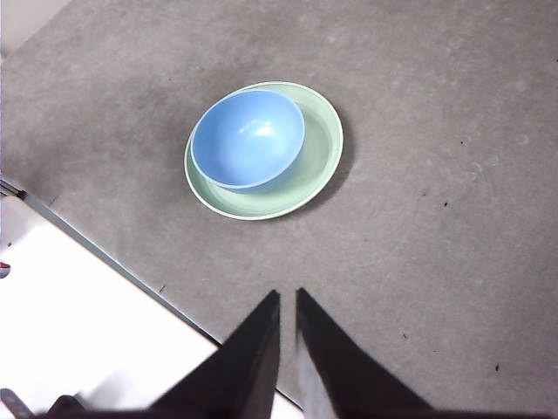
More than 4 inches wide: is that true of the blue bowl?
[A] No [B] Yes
B

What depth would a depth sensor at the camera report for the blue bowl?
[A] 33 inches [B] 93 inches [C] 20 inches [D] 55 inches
C

